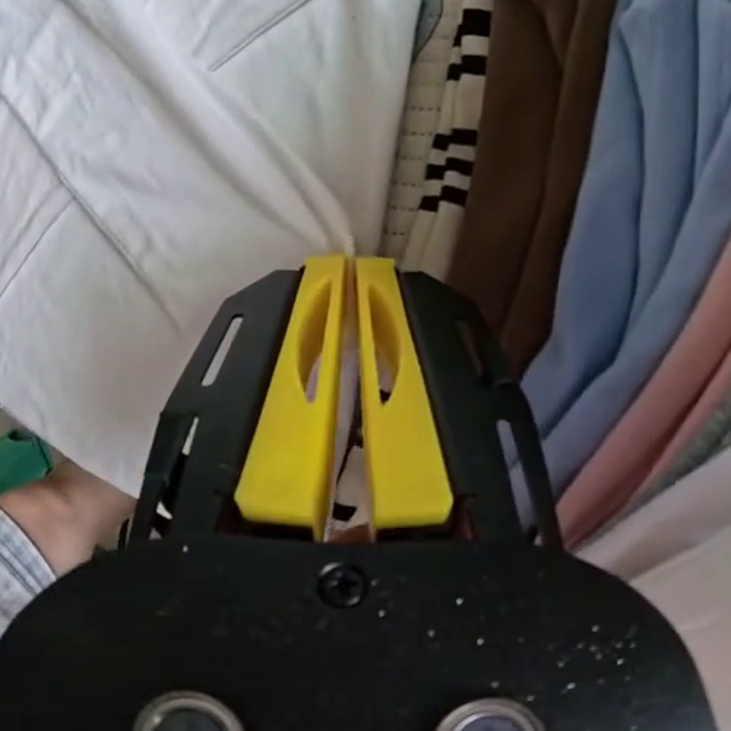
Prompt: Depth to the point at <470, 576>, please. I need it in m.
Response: approx. 0.053 m

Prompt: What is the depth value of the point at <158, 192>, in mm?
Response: approx. 223 mm

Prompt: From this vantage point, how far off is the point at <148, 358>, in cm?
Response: approx. 26.9 cm

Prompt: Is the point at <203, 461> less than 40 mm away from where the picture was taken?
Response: no

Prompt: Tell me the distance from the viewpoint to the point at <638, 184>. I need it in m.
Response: approx. 0.121 m

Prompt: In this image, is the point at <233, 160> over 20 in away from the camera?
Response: no

